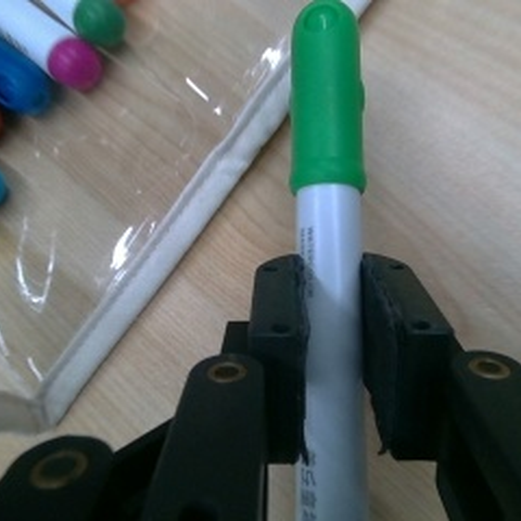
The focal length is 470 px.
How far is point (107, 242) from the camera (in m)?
0.140
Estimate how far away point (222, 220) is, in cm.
13.6
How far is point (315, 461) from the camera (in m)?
0.086
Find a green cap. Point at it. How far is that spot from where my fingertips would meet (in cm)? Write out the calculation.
Where the fingertips would meet: at (327, 287), depth ≈ 11.2 cm
Green cap: at (109, 24), depth ≈ 14.3 cm
Forward = object depth - fingertip depth = 14.3 - 11.2 = 3.1 cm
Right of the fingertips ≈ -6.4 cm
Down from the fingertips ≈ -7.8 cm
Straight-line distance = √(forward² + right² + down²) = √(3.1² + (-6.4)² + (-7.8)²) = 10.6 cm
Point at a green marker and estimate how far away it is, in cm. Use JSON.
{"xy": [326, 92], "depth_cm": 9.7}
